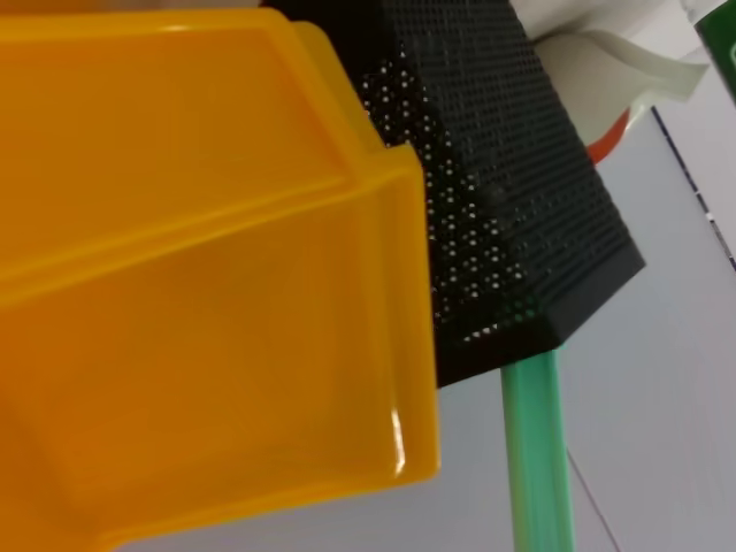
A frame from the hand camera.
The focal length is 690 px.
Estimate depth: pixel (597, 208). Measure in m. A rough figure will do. 0.20 m or so.
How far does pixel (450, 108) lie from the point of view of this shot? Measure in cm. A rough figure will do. Somewhere near 17 cm.
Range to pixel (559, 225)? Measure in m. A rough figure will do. Around 0.18 m.
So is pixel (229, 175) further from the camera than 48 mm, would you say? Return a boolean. true
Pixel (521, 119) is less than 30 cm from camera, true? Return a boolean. true
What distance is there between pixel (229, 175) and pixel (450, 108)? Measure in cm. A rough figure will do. Around 8 cm, point to point.
